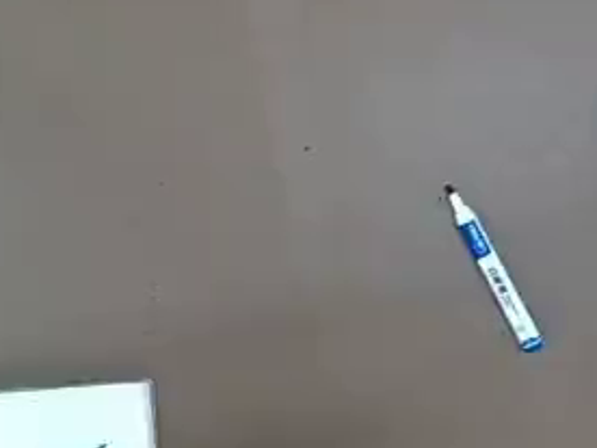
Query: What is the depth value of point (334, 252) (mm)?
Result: 620
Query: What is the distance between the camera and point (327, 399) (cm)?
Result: 62.2
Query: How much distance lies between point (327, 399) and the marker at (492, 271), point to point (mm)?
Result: 154
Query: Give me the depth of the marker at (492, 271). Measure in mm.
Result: 598
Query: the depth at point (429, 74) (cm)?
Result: 61.1
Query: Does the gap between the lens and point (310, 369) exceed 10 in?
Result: Yes
